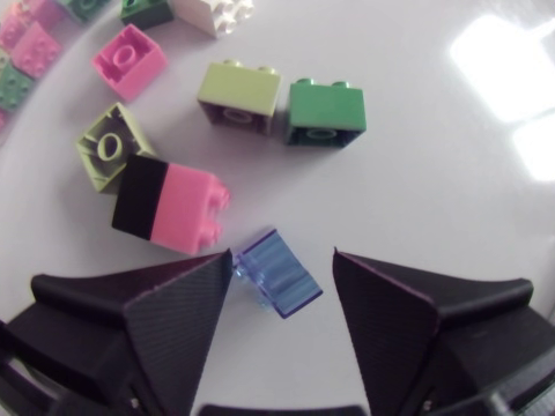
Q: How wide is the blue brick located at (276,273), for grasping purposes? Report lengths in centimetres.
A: Probably around 1.8 centimetres.
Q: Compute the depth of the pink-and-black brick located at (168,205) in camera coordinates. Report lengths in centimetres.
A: That's 9.3 centimetres.
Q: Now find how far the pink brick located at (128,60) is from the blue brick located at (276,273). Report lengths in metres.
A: Close to 0.125 metres.
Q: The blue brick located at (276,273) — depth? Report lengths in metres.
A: Around 0.094 metres.
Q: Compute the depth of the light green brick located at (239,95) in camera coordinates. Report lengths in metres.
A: It's 0.098 metres away.
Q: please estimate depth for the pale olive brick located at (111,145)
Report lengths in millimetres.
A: It's roughly 107 millimetres from the lens.
